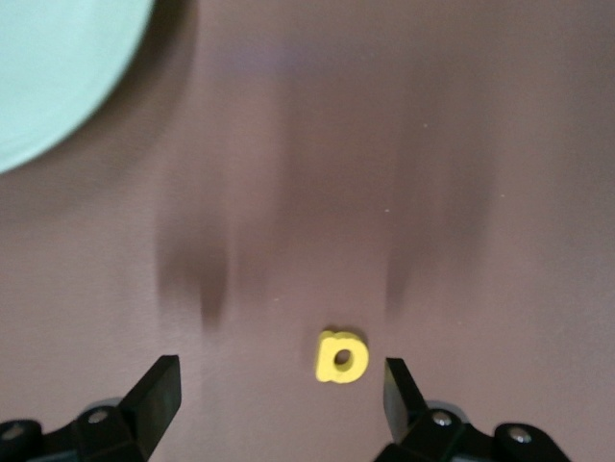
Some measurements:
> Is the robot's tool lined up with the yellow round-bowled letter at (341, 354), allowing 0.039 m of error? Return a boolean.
True
